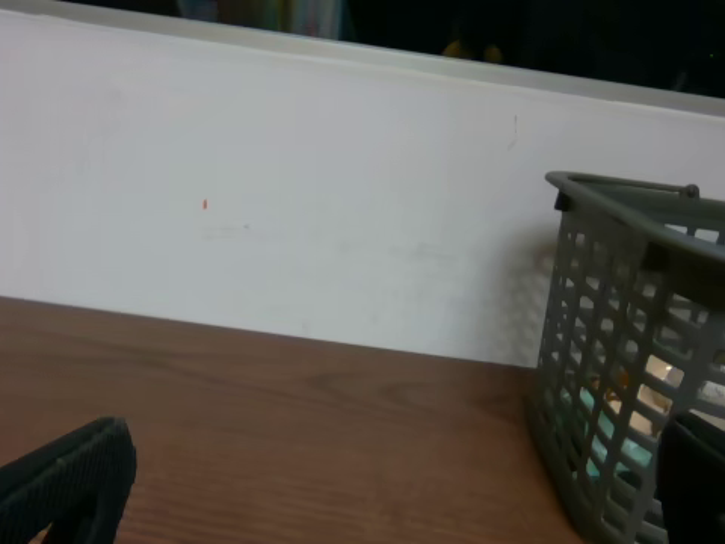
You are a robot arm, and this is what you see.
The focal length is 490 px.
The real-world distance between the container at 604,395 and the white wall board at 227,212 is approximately 47.0 cm.
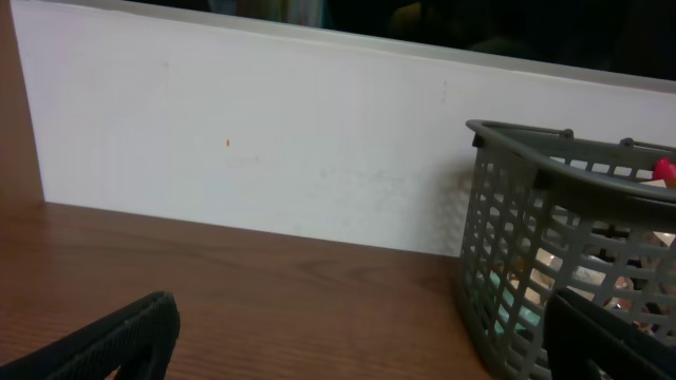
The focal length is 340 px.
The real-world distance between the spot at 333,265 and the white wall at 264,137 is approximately 25.8 cm.
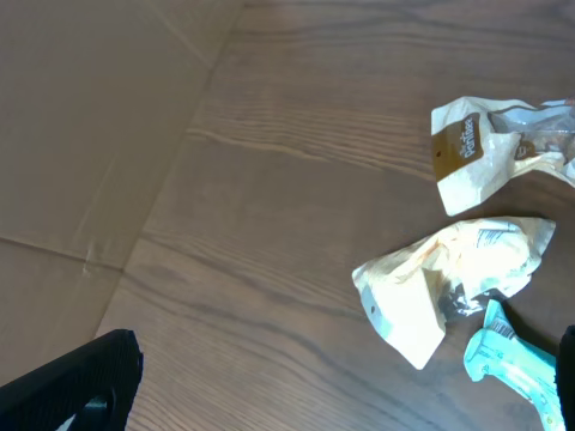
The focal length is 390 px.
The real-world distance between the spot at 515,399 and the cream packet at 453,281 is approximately 12.3 cm.
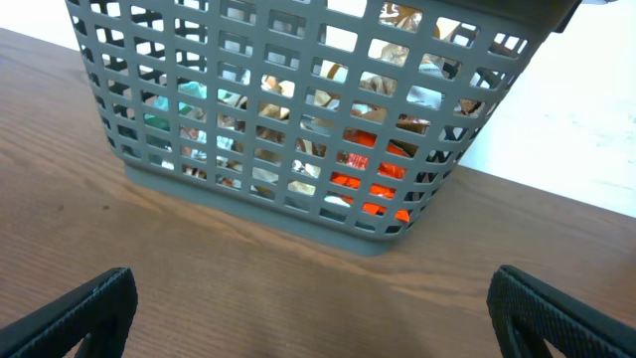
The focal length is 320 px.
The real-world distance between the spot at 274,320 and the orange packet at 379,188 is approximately 14.5 cm.
